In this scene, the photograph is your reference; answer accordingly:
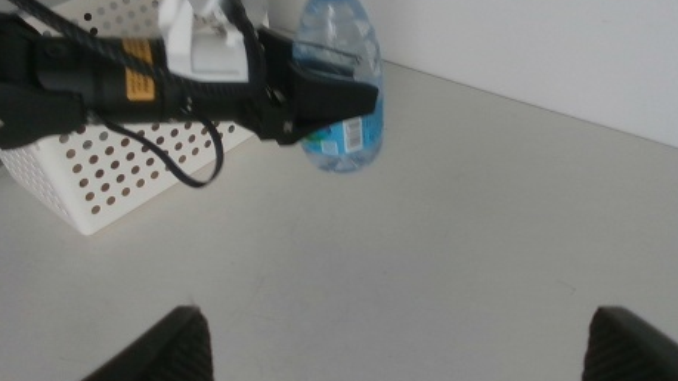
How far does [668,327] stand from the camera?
18.68 inches

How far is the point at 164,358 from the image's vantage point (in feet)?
0.32

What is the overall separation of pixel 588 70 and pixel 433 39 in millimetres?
174

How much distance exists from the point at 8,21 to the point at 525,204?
1.394ft

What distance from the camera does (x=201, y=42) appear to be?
0.40 m

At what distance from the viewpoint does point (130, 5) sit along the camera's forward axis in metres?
0.72

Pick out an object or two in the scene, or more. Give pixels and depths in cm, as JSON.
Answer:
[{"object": "dustbin", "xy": [98, 166], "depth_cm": 58.4}, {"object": "bottle", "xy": [339, 62], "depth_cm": 44.2}]

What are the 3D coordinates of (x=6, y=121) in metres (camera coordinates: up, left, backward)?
(0.039, 0.186, -0.382)

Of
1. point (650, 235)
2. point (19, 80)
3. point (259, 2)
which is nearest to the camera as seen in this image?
point (19, 80)

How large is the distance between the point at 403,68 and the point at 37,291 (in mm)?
468

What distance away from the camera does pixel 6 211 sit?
0.70 metres

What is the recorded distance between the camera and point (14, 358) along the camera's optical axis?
1.774 ft

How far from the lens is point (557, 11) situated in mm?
601

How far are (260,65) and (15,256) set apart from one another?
0.37 meters

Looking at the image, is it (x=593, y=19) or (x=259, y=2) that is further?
(x=593, y=19)

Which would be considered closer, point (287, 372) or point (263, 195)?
point (287, 372)

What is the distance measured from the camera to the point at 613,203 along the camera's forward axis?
57.8cm

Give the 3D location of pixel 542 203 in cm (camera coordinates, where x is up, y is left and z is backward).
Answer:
(-1.1, -18.2, -59.2)
